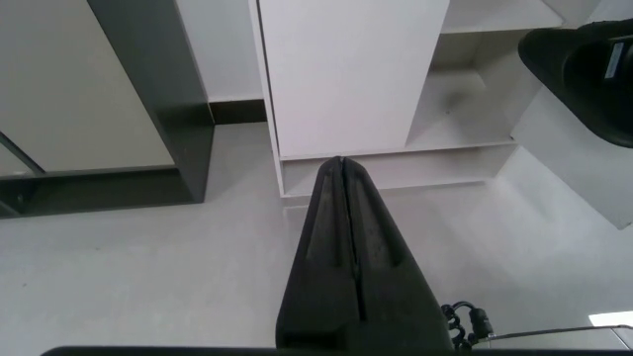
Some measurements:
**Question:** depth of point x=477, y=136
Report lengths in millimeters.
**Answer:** 686 millimeters

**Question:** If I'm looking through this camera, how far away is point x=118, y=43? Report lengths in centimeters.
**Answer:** 44.2 centimeters

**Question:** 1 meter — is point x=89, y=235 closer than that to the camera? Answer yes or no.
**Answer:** yes

